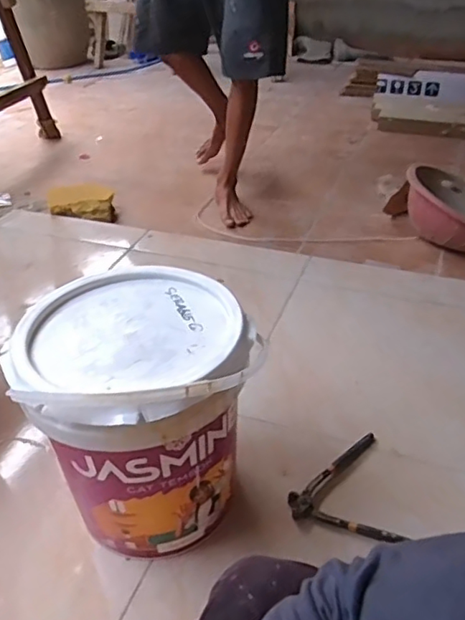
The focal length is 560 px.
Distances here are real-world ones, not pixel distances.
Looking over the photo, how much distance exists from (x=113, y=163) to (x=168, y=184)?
0.503 metres

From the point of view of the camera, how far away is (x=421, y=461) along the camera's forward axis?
96.2 centimetres

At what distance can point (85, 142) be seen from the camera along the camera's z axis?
7.636 feet

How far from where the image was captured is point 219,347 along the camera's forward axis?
2.254 ft

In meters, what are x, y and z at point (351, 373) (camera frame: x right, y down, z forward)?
(0.234, 0.123, 1.093)

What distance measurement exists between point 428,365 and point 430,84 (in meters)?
1.922

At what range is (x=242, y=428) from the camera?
101.4 centimetres

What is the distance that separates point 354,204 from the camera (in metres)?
1.762

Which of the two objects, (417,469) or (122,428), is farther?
(417,469)

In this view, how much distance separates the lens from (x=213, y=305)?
0.778 metres

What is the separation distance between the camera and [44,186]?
2019 mm

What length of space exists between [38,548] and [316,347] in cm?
61.1

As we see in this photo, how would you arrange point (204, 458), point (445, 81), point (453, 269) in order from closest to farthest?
point (204, 458) → point (453, 269) → point (445, 81)

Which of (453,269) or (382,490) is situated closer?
(382,490)

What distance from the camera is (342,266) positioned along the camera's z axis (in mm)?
1384

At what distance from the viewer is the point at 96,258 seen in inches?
61.61

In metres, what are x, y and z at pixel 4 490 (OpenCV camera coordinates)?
(-0.376, 0.299, 0.941)

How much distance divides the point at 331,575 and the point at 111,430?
0.330 metres

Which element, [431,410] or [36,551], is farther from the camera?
[431,410]

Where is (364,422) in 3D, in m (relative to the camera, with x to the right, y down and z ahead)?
(0.246, 0.210, 1.043)

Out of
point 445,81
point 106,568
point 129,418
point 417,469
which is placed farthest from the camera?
point 445,81

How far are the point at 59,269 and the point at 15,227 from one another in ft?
0.937

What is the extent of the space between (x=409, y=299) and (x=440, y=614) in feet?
3.599
